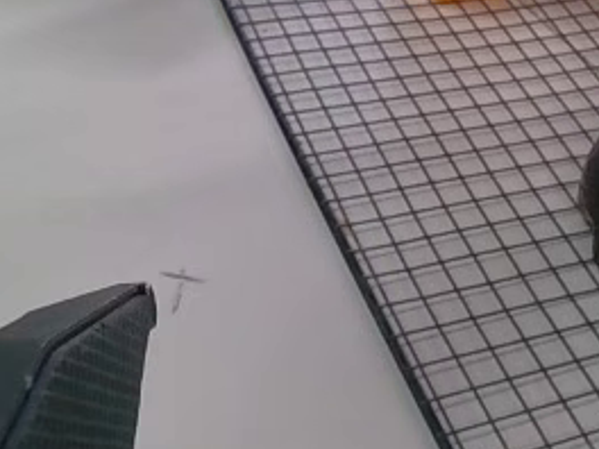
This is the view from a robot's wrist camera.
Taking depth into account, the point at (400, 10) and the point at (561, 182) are 12.6 cm apart.
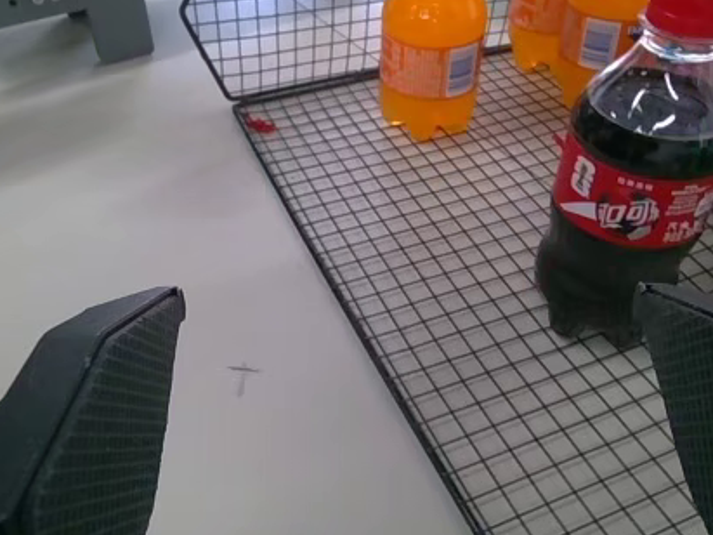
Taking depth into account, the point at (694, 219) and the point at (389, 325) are 13.8 cm apart.
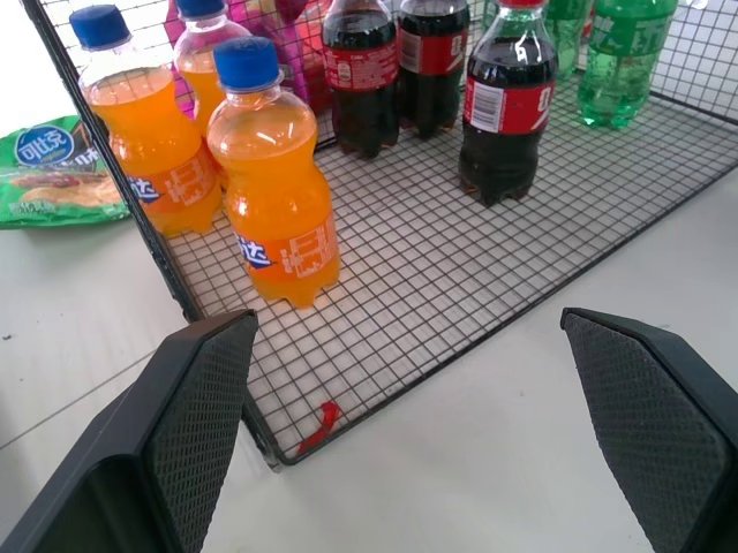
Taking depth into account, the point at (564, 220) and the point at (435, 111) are 15.0 cm apart.
